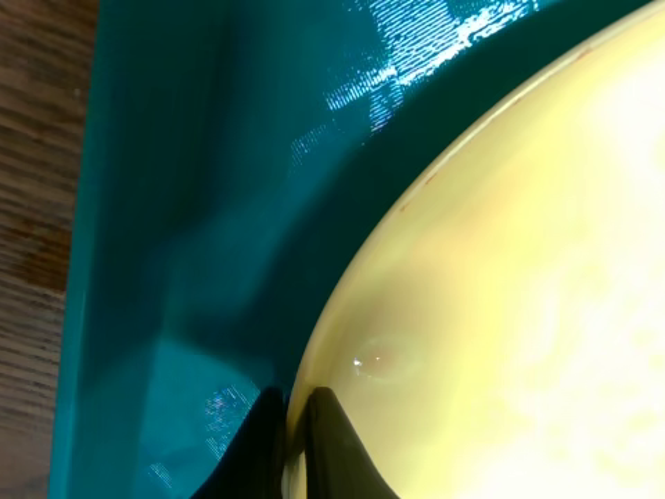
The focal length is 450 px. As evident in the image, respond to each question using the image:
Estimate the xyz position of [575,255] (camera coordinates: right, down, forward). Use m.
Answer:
(0.048, 0.001, 0.093)

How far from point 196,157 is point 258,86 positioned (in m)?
0.017

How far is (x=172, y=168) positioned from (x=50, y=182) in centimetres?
2.5

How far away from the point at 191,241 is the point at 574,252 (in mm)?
76

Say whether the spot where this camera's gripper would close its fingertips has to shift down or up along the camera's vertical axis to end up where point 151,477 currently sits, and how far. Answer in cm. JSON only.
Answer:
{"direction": "down", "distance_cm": 2.3}

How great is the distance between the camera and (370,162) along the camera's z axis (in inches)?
3.36

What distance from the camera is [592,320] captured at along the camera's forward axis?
3.90 inches

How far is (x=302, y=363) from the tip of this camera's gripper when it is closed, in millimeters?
10

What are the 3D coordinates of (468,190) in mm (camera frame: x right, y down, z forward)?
(25, -11, 87)

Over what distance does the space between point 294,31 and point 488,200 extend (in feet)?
0.153

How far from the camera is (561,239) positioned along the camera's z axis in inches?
3.60

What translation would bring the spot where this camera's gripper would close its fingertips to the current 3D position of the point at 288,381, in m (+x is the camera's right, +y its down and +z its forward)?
(-0.001, -0.004, 0.006)

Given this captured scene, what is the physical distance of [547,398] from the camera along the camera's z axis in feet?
0.344

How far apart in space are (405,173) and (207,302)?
1.86 inches

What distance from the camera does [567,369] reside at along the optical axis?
103 mm

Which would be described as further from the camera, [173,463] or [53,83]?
[173,463]

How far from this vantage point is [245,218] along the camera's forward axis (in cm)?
8.6

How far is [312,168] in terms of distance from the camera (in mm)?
84

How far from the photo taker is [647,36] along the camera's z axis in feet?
0.265

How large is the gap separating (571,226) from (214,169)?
6.9 cm

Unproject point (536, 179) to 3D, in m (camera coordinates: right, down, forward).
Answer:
(0.038, -0.013, 0.087)

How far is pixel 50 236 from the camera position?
0.281 ft

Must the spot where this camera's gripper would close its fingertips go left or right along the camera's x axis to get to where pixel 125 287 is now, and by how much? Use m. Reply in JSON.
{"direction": "left", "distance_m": 0.034}
